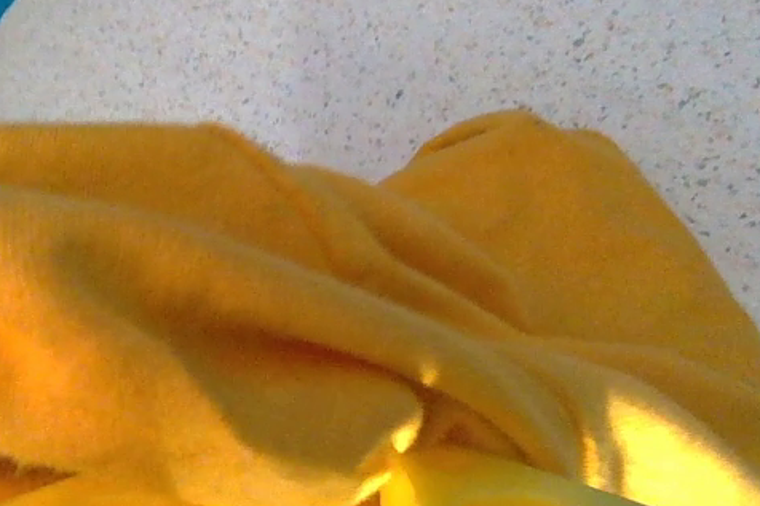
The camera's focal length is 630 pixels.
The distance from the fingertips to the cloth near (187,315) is 32 millimeters.
